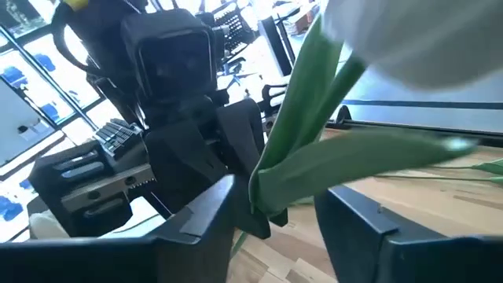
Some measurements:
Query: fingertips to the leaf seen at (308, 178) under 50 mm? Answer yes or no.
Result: Yes.
